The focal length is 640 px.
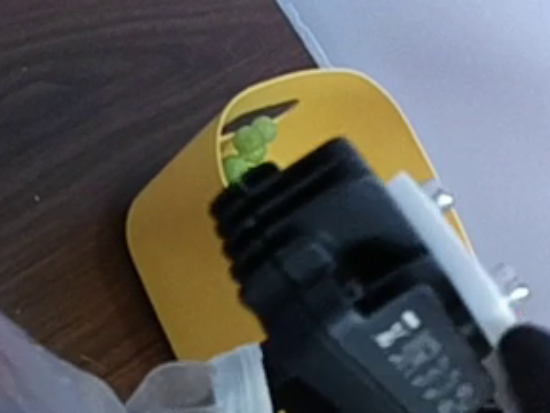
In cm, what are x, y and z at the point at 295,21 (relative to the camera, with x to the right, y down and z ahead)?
(2.4, -19.5, 66.0)

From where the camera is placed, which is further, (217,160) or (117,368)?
(117,368)

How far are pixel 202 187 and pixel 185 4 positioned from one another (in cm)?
25.8

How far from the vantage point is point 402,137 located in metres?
0.463

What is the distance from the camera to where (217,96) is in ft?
1.660

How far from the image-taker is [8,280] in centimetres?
32.9

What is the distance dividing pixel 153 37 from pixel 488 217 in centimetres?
38.2

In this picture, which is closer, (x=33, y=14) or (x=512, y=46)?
(x=33, y=14)

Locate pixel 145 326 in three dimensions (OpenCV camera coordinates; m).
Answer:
(-0.079, 0.074, 0.383)

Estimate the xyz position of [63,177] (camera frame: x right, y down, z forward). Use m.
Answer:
(-0.129, -0.019, 0.379)

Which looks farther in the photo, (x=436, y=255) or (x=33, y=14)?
(x=33, y=14)

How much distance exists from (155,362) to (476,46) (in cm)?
42.7

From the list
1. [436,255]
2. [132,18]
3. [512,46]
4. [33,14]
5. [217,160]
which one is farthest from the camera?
[512,46]

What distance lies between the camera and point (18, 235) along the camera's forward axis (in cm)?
34.4

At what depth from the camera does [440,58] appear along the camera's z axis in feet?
2.016

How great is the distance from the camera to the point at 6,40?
0.386 meters

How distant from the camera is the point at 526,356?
0.089m

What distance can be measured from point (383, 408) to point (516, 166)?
57.4 centimetres

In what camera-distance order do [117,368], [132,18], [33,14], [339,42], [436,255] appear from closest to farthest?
[436,255] → [117,368] → [33,14] → [132,18] → [339,42]

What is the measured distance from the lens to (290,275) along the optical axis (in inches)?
3.12

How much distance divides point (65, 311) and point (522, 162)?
46.1 cm

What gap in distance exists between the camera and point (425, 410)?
91 mm

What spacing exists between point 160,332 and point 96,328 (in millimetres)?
45
